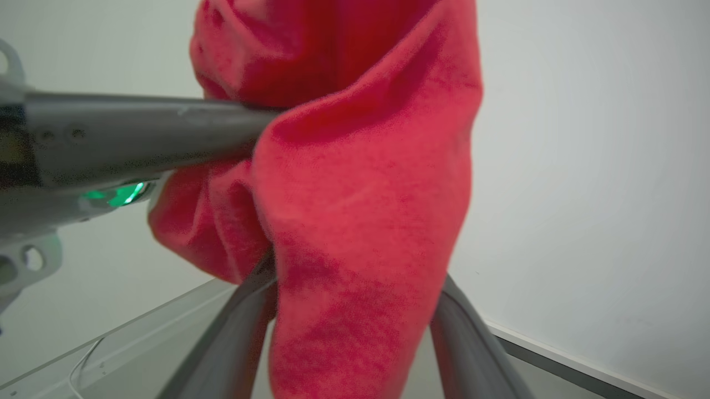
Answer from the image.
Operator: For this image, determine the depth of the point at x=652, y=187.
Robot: 42.0 cm
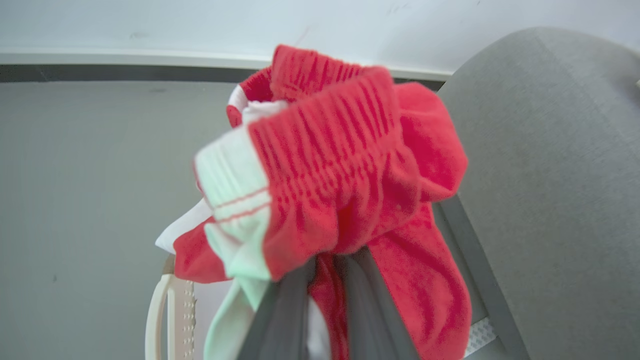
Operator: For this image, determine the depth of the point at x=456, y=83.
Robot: 41.7 cm
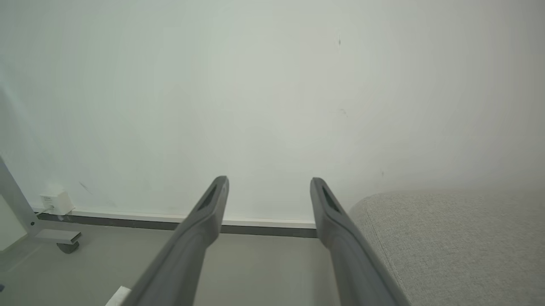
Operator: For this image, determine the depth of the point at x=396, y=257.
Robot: 25.8 cm
